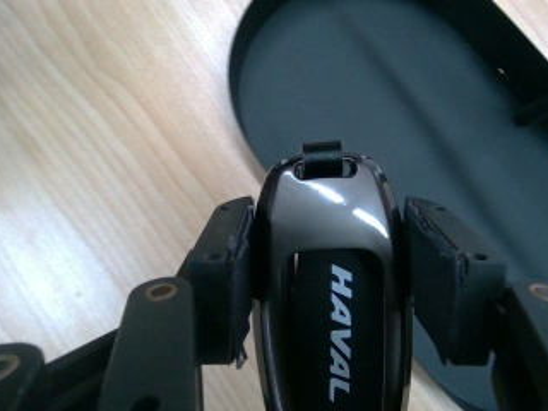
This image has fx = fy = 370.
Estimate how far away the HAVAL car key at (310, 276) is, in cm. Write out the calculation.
True size ≈ 3.5 cm
Endpoints: (256, 276), (405, 276)
Apparent size = 405 - 256 = 149 px
Distance from the camera = focal length · true size / apparent size = 370 · 3.5 / 149 = 8.7 cm
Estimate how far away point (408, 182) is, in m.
0.22
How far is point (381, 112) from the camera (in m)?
0.23
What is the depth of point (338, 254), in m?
0.08
